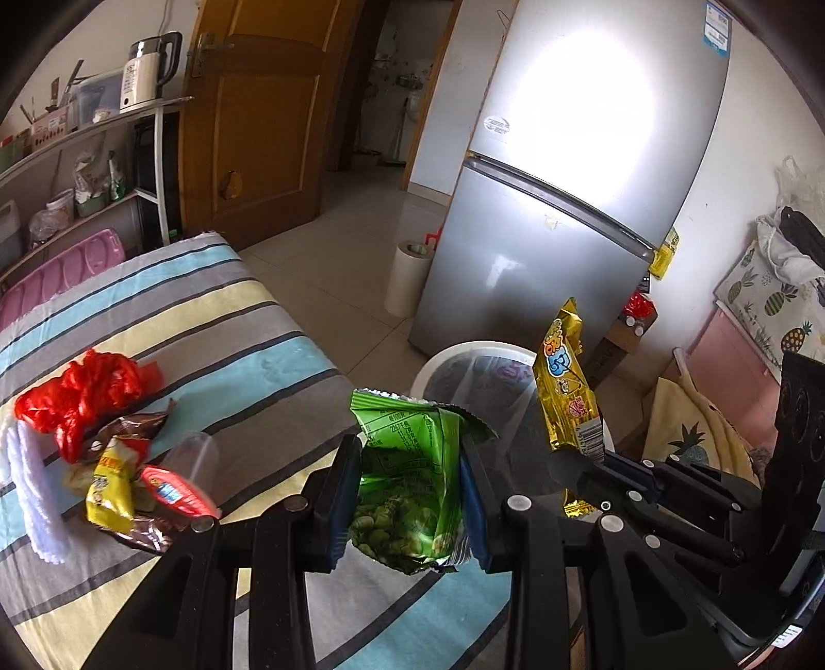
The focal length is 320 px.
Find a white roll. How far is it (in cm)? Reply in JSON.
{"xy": [411, 264], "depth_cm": 99.0}
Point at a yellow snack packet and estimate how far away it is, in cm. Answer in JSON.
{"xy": [565, 396], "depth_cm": 14.3}
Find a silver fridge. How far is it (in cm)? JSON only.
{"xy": [597, 119], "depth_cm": 40.9}
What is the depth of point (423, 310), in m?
0.904
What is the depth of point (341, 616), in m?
0.123
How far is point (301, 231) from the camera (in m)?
1.474
